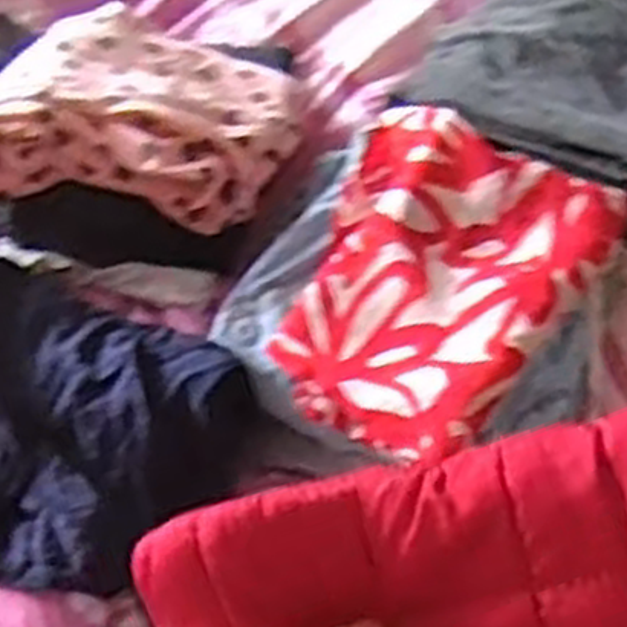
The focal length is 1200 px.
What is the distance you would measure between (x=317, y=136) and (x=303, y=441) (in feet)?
0.881

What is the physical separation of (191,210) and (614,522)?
1.905 feet

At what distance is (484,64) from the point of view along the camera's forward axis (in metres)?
0.935

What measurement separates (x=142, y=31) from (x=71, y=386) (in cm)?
31.7

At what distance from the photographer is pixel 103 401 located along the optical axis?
0.759 meters

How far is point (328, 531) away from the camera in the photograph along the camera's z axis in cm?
33.6

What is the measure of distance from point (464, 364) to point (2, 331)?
0.992 ft

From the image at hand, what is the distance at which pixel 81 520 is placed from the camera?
2.397 ft

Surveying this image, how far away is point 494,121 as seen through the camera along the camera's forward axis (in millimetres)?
870

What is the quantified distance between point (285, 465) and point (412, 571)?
48.1 cm

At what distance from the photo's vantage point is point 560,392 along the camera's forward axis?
76.7 cm

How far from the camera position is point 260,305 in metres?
0.806

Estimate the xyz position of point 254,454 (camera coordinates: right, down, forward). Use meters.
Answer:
(-0.040, 0.097, 0.825)

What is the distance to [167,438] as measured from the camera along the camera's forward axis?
29.54 inches

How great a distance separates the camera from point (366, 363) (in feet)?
2.458

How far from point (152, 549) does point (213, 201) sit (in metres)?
0.518

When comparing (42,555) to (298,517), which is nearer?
(298,517)

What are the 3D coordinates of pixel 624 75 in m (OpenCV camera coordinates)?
(0.232, -0.176, 0.899)

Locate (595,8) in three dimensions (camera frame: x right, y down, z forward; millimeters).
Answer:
(214, -229, 923)
